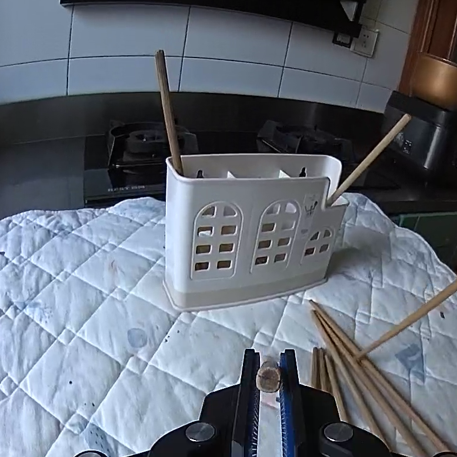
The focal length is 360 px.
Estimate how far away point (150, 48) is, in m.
0.835
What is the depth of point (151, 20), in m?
0.784
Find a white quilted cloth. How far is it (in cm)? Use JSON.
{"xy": [53, 343], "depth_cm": 29.1}
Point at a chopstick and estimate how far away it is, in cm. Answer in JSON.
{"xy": [167, 112], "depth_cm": 26.9}
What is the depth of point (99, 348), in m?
0.300
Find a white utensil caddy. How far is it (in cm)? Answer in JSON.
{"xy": [252, 229], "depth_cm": 33.9}
